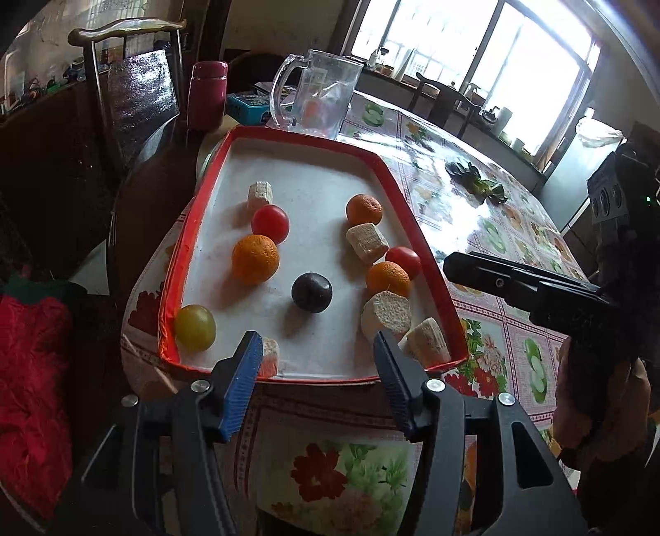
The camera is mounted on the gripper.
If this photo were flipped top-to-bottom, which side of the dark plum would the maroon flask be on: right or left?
Left

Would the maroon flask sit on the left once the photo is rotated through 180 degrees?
No

